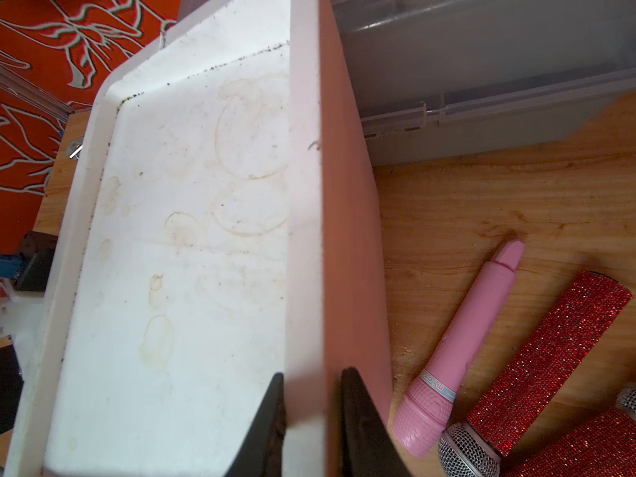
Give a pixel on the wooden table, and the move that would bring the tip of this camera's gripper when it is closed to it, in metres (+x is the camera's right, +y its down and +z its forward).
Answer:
(540, 198), offset (0.259, -0.092, 0.215)

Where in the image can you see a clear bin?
[519, 83]

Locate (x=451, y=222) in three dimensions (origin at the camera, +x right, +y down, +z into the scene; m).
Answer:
(0.167, -0.019, 0.336)

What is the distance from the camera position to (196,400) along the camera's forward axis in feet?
0.408

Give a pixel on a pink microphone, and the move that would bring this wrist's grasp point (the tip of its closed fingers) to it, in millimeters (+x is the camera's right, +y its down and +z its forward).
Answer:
[466, 343], offset (152, 51, 181)

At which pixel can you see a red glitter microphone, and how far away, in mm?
(552,364), 250 mm

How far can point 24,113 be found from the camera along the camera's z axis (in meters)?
0.634

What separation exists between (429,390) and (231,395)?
9.04 inches

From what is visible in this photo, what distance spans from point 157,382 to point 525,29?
1.031 feet

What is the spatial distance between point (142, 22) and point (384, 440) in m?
0.638

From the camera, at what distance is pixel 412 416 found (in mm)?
273

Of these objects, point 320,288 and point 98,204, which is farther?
point 98,204

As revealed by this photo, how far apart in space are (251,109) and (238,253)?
0.079 m

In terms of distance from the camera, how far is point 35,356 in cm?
16.0

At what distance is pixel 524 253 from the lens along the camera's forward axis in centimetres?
30.5

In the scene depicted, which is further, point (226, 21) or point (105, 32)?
point (105, 32)

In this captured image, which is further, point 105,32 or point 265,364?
point 105,32

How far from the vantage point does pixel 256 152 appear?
0.477 ft

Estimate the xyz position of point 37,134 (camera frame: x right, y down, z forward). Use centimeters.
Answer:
(-70.3, -24.3, 65.7)

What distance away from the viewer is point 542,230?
0.304 m

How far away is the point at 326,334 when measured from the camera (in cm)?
8.1
